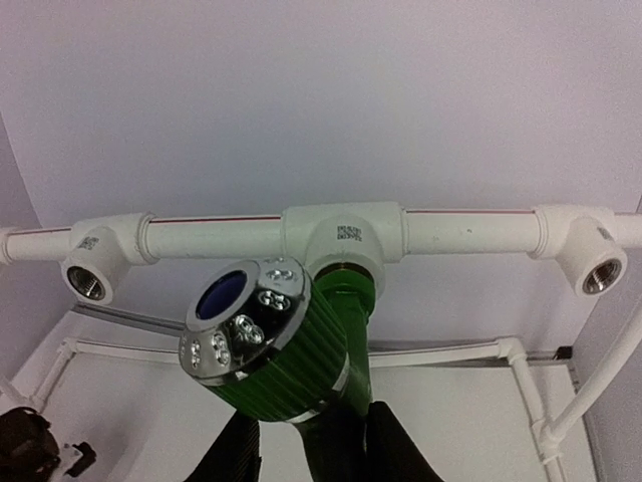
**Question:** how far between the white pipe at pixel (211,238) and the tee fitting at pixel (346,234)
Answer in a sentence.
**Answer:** As the crow flies, the white pipe at pixel (211,238) to the tee fitting at pixel (346,234) is 7.7 cm.

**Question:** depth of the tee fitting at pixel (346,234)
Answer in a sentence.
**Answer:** The camera depth at the tee fitting at pixel (346,234) is 15.8 cm.

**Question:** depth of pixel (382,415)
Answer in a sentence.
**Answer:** The depth of pixel (382,415) is 8.2 cm.

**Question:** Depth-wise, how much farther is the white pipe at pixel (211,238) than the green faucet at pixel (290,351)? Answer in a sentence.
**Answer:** The offset in depth of the white pipe at pixel (211,238) relative to the green faucet at pixel (290,351) is 11.5 cm.

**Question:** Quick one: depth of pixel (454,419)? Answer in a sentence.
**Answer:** Pixel (454,419) sits 44.5 cm from the camera.

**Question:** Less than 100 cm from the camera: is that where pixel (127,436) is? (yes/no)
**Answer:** yes

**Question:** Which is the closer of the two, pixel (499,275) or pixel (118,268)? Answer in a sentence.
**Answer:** From the camera's viewpoint, the closer of pixel (499,275) and pixel (118,268) is pixel (118,268).

